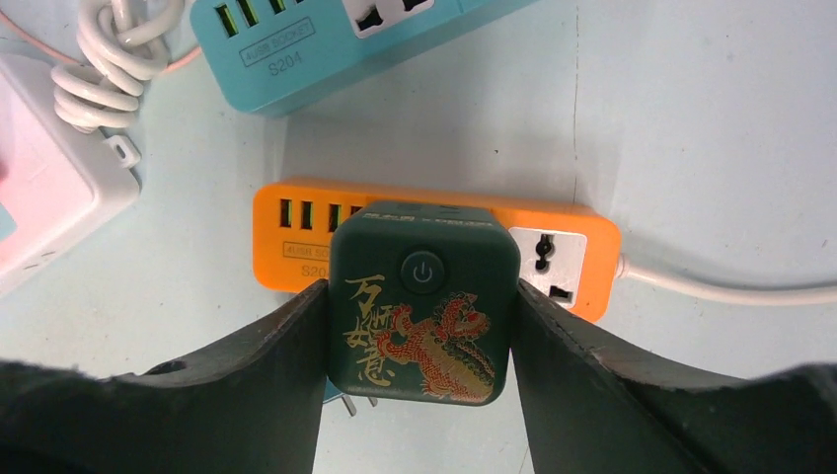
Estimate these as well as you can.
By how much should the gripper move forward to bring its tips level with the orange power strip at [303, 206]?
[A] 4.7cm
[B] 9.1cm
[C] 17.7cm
A
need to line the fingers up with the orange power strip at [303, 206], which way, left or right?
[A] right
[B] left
B
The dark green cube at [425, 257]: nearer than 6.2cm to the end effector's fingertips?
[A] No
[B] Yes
B
